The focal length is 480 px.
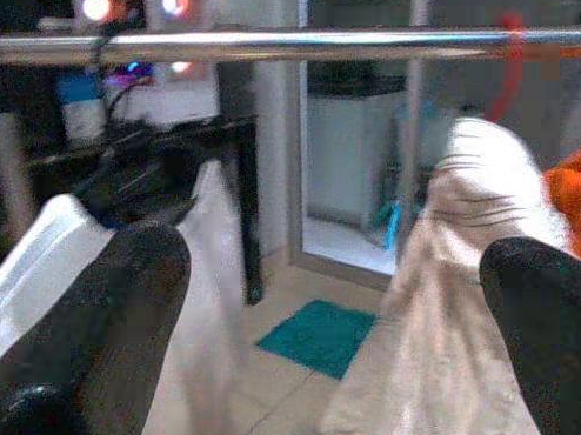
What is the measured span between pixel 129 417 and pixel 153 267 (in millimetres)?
24

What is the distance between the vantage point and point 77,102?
1.03 meters

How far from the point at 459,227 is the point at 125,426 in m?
0.26

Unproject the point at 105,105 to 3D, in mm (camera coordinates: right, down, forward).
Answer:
(-426, -258, 1096)

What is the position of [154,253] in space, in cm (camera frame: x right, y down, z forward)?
(-2.4, 0.6, 8.5)

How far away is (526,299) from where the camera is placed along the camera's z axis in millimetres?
86

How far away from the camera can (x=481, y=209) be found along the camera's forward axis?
281 millimetres

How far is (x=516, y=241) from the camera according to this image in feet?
0.32

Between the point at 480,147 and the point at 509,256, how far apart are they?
0.21 m

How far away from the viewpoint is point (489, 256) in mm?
102

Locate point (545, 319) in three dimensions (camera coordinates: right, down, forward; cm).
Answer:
(4.3, 1.7, 8.0)

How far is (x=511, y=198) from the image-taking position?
0.27 meters

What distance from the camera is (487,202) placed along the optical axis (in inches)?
10.91

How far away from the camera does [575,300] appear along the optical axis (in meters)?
0.07

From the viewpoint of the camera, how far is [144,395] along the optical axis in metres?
0.08
